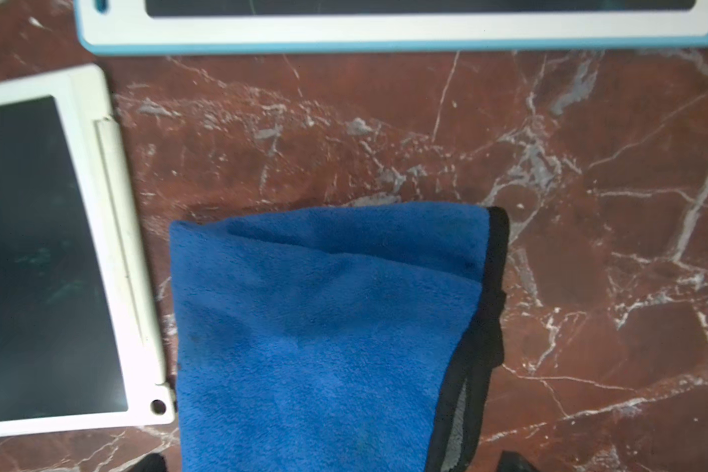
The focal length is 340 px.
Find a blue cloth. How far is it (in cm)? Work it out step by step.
Location: (326, 302)
Opposite edges: (177, 384), (443, 375)
Apparent span = √((443 − 177)² + (384 − 375)²) = 266 px
True span ≈ 12.1 cm
Distance = focal length × true span ÷ apparent span = 340 × 12.1 ÷ 266 = 15.5 cm
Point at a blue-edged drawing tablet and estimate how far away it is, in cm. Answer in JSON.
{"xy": [133, 17], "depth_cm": 14.1}
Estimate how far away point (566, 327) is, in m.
0.17
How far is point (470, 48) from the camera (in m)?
0.15
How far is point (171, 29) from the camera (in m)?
0.14
